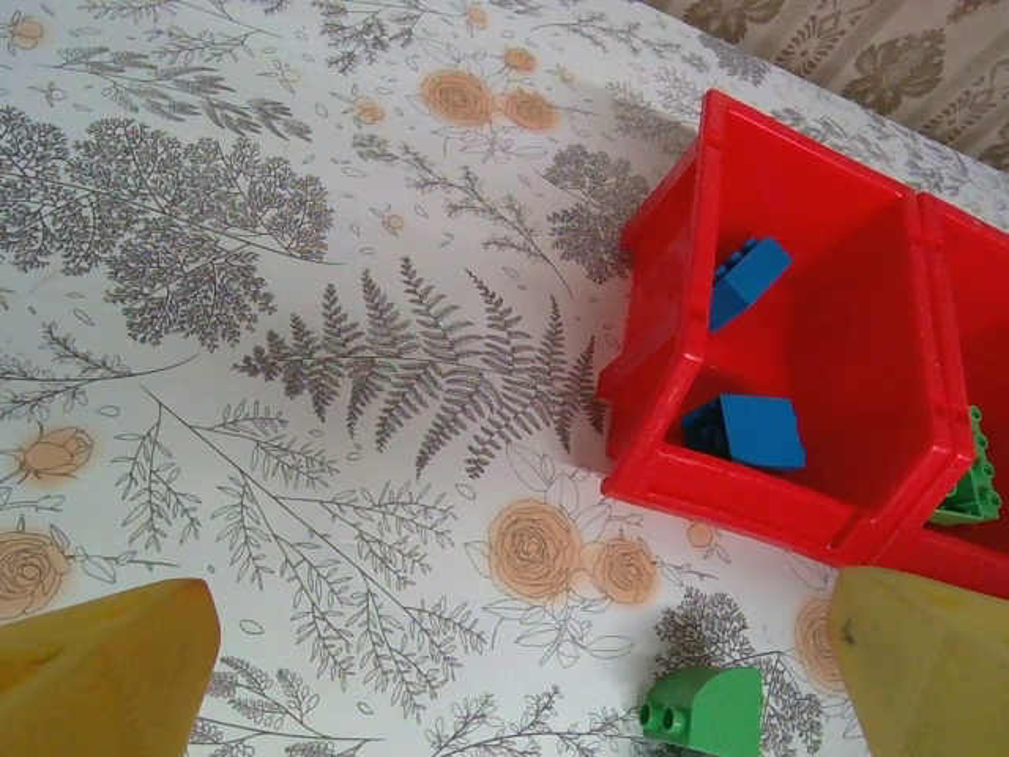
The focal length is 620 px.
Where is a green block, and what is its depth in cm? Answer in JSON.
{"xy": [702, 718], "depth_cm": 21.2}
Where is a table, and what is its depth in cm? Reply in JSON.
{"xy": [316, 316], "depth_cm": 25.8}
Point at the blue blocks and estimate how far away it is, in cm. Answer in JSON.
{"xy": [757, 431], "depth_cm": 26.6}
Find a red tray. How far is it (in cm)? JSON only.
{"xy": [790, 489], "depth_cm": 24.5}
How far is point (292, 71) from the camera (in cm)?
30.3
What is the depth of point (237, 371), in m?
0.239
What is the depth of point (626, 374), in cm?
25.5
